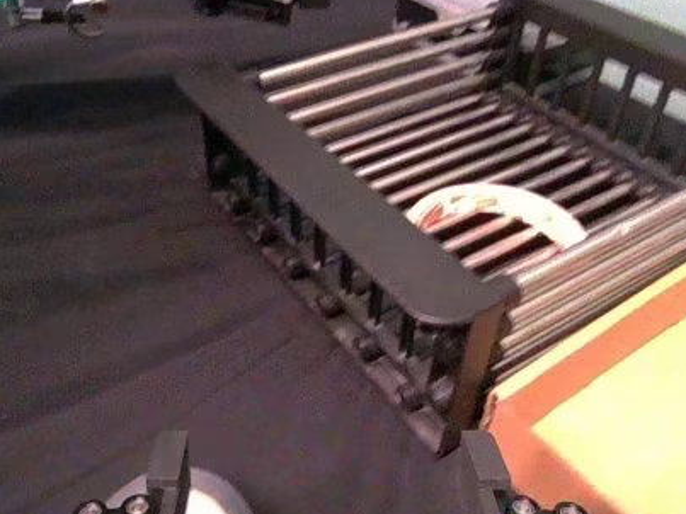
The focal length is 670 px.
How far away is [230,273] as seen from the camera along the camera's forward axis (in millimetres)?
360

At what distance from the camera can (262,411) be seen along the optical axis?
11.52 inches

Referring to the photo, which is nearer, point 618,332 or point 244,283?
point 618,332

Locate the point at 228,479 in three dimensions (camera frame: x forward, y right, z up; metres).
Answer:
(0.267, -0.046, -0.089)

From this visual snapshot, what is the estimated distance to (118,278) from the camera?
356 millimetres

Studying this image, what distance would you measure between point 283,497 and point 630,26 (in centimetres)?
32.8

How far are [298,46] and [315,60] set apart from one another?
8.05 inches

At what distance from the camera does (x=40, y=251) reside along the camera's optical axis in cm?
37.3

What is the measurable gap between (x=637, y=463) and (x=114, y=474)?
21.1 cm

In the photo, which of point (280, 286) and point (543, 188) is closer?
point (280, 286)

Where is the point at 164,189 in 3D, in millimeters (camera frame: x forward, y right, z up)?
(418, -113, 43)

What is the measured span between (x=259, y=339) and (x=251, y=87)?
4.95 inches

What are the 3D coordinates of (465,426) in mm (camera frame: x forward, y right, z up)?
(272, 49, -68)

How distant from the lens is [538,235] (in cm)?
36.7

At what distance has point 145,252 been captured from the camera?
372mm

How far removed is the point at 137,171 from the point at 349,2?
0.32 m

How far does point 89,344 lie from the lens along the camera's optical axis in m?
0.32

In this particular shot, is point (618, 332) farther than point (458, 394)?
Yes

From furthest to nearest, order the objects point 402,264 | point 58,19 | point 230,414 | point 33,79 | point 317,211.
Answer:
1. point 33,79
2. point 58,19
3. point 230,414
4. point 317,211
5. point 402,264

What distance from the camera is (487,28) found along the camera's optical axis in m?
0.45

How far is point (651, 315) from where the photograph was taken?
30.4cm

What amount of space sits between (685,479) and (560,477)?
0.06 m

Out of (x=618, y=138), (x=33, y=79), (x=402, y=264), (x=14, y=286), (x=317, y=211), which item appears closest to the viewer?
(x=402, y=264)
